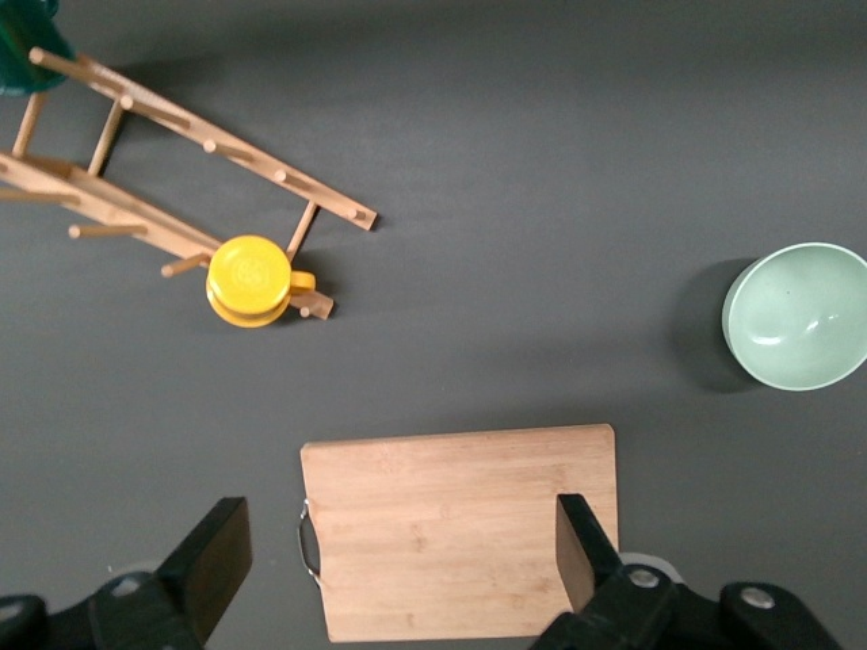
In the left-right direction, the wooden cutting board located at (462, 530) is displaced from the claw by 1.4 in right.
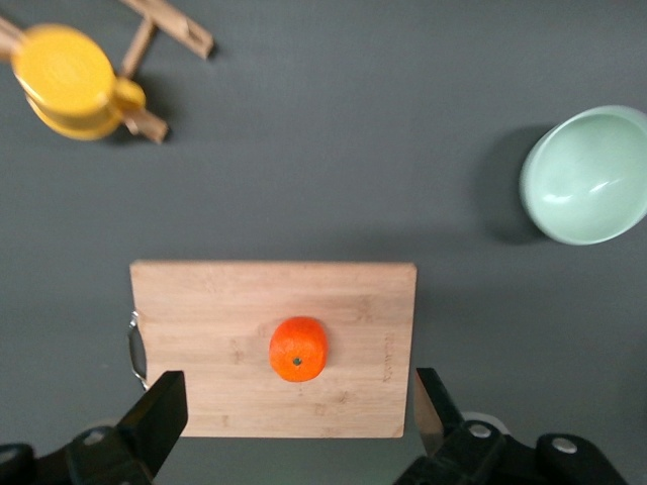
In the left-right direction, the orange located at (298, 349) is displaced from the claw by 0.8 in left.
